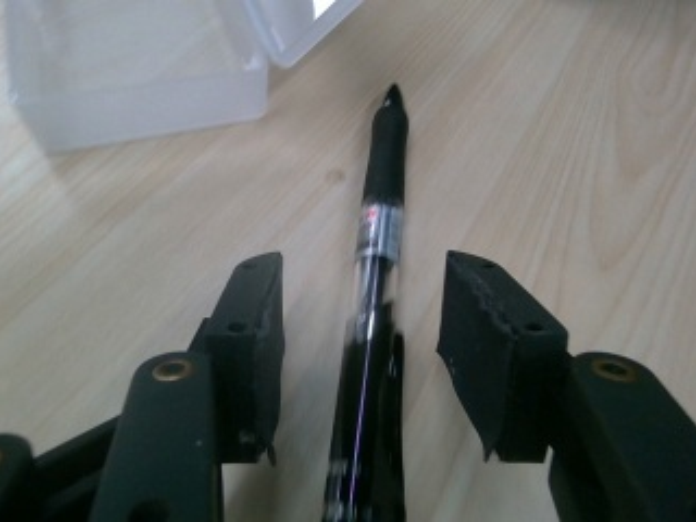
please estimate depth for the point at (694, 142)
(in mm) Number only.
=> 183
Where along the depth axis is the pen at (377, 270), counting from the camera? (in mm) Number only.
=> 125
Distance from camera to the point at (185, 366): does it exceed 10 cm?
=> no
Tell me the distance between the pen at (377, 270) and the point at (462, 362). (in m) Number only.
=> 0.041
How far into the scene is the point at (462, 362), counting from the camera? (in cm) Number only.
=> 8.9
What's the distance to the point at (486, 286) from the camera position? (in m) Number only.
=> 0.085
